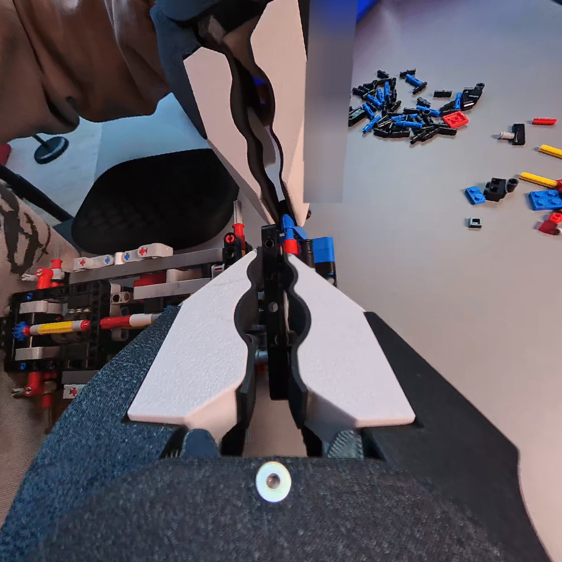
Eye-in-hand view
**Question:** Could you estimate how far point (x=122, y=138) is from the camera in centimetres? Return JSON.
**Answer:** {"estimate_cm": 40.5}

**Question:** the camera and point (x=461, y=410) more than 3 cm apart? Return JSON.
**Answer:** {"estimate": true}

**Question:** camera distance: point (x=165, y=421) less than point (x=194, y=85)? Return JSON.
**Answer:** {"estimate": true}

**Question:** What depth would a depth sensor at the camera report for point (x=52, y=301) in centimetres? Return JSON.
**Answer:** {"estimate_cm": 18.7}

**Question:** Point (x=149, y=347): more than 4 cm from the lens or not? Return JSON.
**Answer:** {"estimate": true}

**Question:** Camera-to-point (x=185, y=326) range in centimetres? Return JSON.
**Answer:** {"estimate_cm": 8.7}

